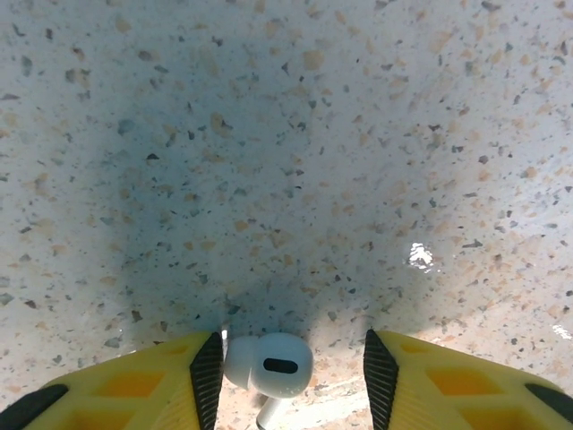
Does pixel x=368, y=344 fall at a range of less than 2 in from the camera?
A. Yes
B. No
B. No
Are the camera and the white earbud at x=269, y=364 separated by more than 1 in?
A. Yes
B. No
A. Yes
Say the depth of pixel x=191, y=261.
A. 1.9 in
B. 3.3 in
B. 3.3 in
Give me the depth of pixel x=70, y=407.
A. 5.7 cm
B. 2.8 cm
A. 5.7 cm
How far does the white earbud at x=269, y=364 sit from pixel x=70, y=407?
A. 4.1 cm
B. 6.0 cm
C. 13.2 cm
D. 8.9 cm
A. 4.1 cm
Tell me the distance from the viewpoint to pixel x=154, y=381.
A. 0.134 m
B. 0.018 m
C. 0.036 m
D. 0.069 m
D. 0.069 m
